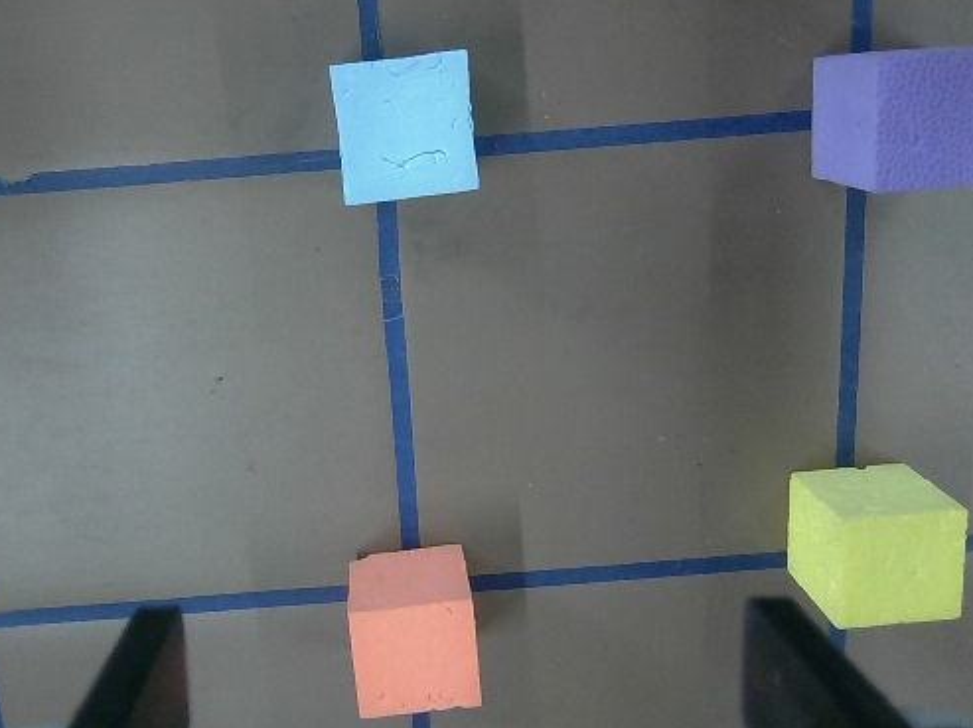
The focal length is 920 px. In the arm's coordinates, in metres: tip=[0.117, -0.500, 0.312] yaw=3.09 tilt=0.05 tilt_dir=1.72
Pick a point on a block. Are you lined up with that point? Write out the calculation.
Block: pixel (875, 547)
Where the gripper would land: (409, 308)
Gap right in the image ≈ 0.221 m
Gap up in the image ≈ -0.114 m
Image right, in the arm's axes = (cos(yaw), sin(yaw)) = (cos(3.09), sin(3.09)) = (-0.999, 0.052)
Image up, in the arm's axes = (-sin(yaw), cos(yaw)) = (-0.052, -0.999)
Move = gap right × image right + gap up × image up = 0.221 × (-0.999, 0.052) + (-0.114) × (-0.052, -0.999) = (-0.215, 0.125) m
Goal = tip + move = (0.117, -0.500) + (-0.215, 0.125) = (-0.098, -0.375) m
Length of the move = √((-0.215)² + 0.125²) = 0.249 m
Lined up (within 0.02 m)? 0.249 ≥ 0.02, so no
